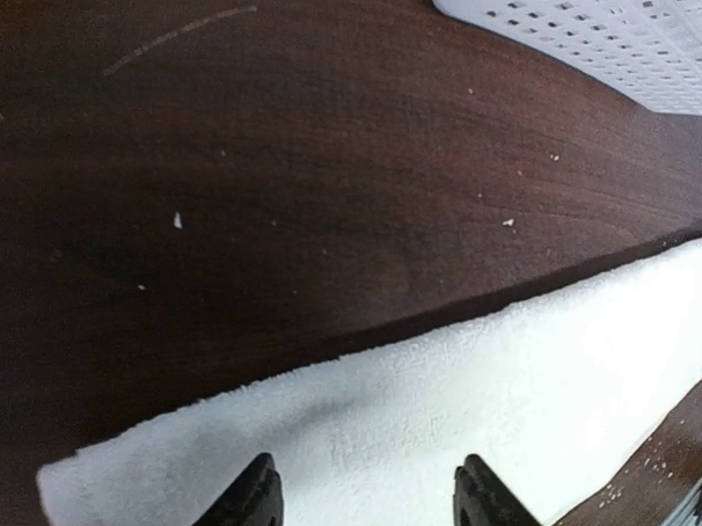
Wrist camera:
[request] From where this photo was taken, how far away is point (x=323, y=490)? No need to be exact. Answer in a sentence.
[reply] I'd estimate 0.11 m.
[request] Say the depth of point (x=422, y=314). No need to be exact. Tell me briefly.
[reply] Depth: 0.13 m.
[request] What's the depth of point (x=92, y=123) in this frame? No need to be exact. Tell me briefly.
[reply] Maybe 0.09 m.
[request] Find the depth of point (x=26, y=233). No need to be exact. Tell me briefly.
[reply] Approximately 0.09 m.
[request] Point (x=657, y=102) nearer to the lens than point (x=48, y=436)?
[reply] No.
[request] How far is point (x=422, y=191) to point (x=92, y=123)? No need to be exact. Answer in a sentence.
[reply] That's roughly 0.11 m.
